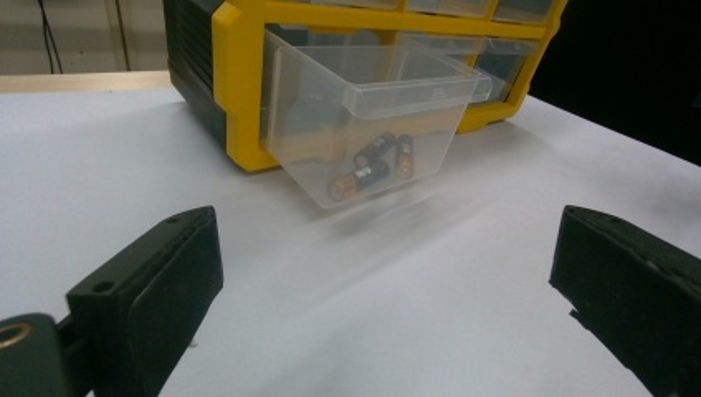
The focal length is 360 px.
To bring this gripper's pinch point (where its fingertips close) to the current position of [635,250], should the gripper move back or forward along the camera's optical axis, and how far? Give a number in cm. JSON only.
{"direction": "back", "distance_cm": 4.4}

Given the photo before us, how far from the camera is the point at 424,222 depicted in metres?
0.269

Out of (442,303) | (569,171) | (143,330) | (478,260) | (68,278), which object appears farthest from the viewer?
(569,171)

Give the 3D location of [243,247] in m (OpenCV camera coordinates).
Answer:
(-0.063, 0.029, 0.213)

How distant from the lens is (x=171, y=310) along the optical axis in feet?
0.224

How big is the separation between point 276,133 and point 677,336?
0.213 meters

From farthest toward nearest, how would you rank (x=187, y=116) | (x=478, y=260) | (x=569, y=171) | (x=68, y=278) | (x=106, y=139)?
1. (x=569, y=171)
2. (x=187, y=116)
3. (x=106, y=139)
4. (x=478, y=260)
5. (x=68, y=278)

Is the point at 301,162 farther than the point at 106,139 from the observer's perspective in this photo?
No

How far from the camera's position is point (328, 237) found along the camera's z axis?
0.770 feet

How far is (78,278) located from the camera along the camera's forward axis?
17.3 centimetres

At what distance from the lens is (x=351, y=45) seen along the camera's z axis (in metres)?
0.266

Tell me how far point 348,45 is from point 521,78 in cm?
28.7

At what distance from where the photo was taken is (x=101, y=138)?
0.274 metres

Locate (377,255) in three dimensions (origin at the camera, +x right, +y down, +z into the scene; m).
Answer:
(0.017, 0.036, 0.231)

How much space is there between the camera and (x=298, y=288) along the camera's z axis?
0.197 metres

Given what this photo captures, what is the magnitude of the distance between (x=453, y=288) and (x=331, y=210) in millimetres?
97

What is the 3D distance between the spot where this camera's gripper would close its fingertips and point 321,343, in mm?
90

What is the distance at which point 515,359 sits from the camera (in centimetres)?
18.9

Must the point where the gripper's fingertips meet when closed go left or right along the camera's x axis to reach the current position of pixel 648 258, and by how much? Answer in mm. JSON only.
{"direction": "right", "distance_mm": 47}

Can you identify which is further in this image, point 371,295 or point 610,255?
point 371,295

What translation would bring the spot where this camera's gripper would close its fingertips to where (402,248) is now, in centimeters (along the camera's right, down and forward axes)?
(2.5, 2.6, 12.7)

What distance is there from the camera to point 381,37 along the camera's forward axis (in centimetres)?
27.8

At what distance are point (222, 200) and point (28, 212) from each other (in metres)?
0.104

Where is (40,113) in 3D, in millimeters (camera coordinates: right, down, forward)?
(-248, -69, 285)

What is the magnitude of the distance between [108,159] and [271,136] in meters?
0.122

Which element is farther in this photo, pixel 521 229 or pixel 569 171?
pixel 569 171

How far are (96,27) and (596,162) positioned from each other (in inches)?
57.72
